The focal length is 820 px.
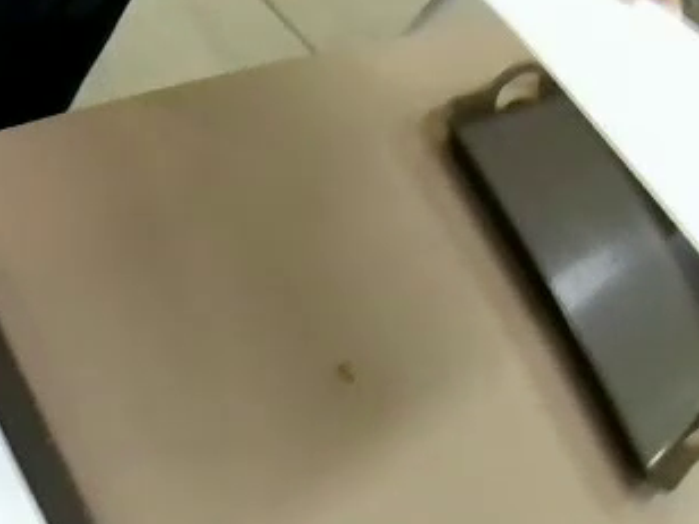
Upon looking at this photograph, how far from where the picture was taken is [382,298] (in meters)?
0.60

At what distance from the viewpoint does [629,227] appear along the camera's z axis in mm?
828

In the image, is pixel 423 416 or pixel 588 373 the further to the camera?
pixel 588 373

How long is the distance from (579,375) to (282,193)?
306 millimetres

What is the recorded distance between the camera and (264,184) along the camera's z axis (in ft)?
1.92

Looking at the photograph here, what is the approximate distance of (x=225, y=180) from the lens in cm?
56.9

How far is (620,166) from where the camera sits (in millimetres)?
869

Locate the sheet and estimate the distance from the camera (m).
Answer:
(607, 39), 0.369 m

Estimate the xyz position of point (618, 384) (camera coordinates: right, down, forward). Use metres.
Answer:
(0.245, 0.107, 0.710)

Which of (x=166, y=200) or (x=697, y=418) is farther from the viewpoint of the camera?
(x=697, y=418)

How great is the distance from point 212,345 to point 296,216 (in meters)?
0.13

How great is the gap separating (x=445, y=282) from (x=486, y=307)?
0.04 meters

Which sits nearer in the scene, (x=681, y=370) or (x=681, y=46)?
(x=681, y=46)

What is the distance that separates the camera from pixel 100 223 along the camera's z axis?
0.50 meters

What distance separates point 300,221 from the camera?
23.22 inches

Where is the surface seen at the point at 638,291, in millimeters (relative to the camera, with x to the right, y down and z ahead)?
(292, 26, 790)

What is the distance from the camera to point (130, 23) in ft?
5.97

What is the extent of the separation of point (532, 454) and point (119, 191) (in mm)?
370
